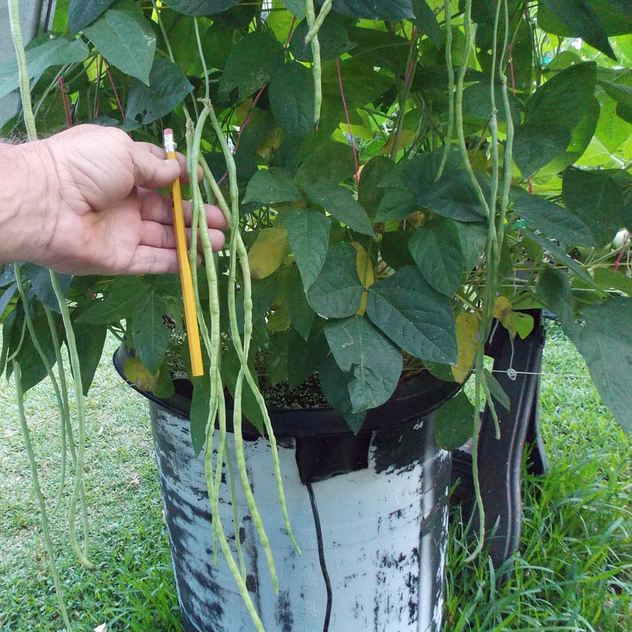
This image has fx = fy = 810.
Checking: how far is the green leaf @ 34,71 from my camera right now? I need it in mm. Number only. 611
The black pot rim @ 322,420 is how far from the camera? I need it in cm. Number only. 85.0
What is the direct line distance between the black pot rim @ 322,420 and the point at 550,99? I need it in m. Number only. 0.379
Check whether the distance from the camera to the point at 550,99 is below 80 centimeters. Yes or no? yes
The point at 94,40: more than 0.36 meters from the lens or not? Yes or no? yes
